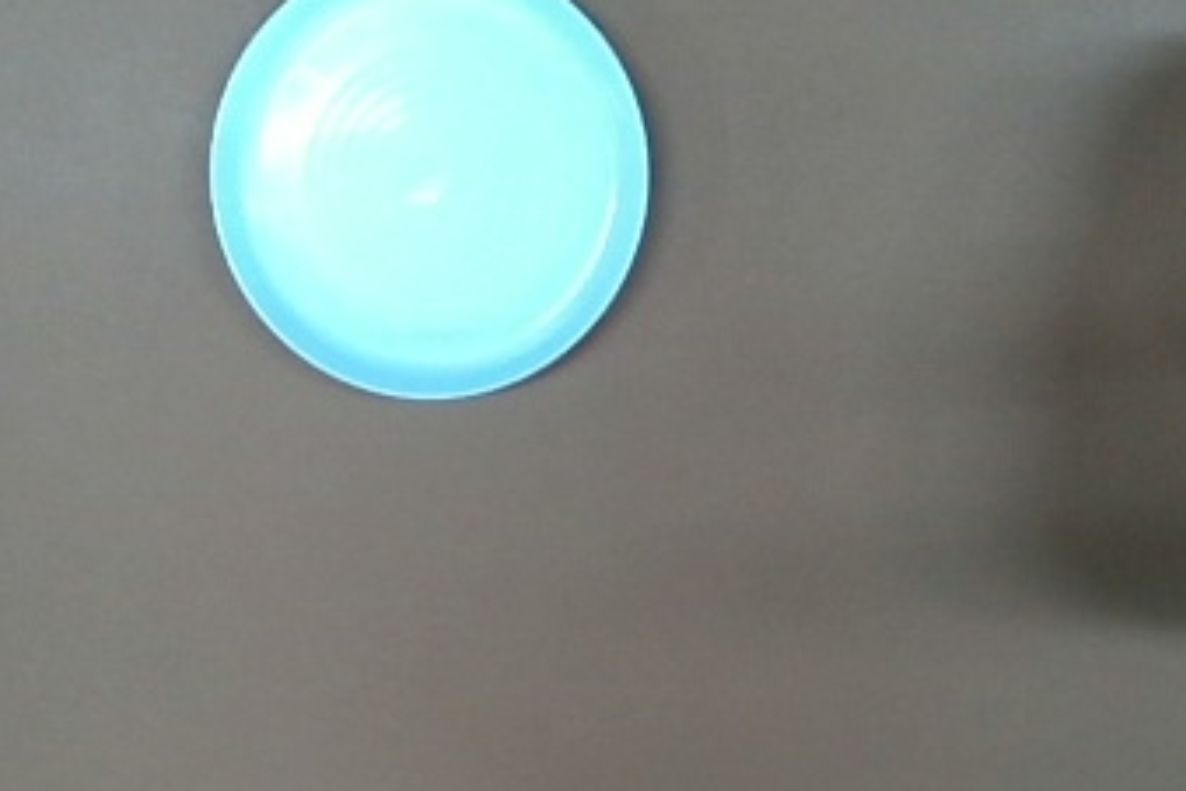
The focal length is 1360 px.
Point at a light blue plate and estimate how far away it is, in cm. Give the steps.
Location: (428, 131)
Endpoints: (211, 173), (645, 173)
Apparent span = 645 - 211 = 434 px
Physical span ~ 18.4 cm
Depth = focal length * physical span / apparent span = 1360 * 18.4 / 434 = 57.7 cm
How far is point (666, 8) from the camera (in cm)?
56.6
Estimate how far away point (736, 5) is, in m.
0.564
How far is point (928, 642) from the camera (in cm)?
61.5
